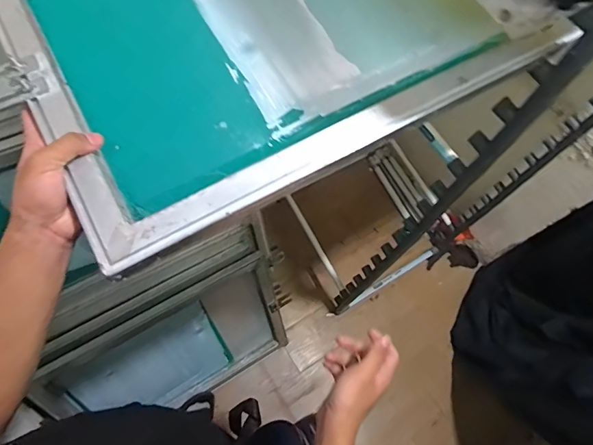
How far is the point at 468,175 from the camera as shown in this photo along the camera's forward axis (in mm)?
716

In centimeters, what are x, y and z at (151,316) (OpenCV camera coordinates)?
(-39.2, 25.5, 110.4)

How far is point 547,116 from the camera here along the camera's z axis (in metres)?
1.153

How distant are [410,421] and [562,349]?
552 mm

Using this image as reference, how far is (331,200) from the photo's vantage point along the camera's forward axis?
1.785 metres

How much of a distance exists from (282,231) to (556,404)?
1.069 meters

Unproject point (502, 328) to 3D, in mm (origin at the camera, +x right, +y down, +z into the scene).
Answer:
(770, 395, 1522)

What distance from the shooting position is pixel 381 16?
0.580 m

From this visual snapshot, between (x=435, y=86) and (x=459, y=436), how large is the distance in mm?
1414

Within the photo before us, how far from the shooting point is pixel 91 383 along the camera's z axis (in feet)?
3.558

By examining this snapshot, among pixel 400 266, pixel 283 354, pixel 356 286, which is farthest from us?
pixel 400 266

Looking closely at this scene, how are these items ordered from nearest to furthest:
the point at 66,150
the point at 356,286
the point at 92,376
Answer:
the point at 66,150, the point at 92,376, the point at 356,286

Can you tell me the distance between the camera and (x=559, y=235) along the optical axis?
145.7 cm

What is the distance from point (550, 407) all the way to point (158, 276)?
1.187 metres

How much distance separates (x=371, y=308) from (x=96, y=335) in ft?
3.165

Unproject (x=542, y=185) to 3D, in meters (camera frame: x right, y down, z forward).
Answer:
(0.789, -0.120, 1.307)

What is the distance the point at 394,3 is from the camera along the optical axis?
57.0 centimetres

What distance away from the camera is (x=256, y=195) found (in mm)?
391

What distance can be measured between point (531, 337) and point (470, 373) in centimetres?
26.1

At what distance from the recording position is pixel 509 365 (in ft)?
4.717

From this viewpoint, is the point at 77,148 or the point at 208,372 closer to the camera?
the point at 77,148

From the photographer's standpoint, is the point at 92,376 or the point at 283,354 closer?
the point at 92,376
